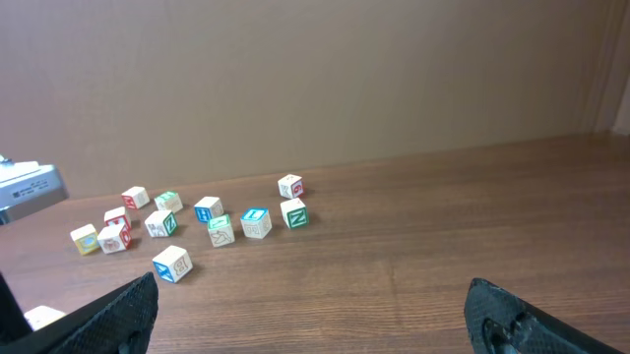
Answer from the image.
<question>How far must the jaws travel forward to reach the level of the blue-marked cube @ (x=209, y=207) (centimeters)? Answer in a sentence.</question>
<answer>The approach depth from the fingertips to the blue-marked cube @ (x=209, y=207) is about 35.4 cm.</answer>
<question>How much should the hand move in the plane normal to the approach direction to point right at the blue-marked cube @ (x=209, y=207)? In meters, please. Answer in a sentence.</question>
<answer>To line the gripper up with the blue-marked cube @ (x=209, y=207) in its own frame, it should move 0.161 m left and 0.178 m down.</answer>
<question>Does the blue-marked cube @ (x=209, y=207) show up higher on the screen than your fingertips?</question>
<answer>Yes.</answer>
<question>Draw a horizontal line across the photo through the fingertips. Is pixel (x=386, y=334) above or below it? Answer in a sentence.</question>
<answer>In the photo, pixel (x=386, y=334) is below the fingertips.</answer>
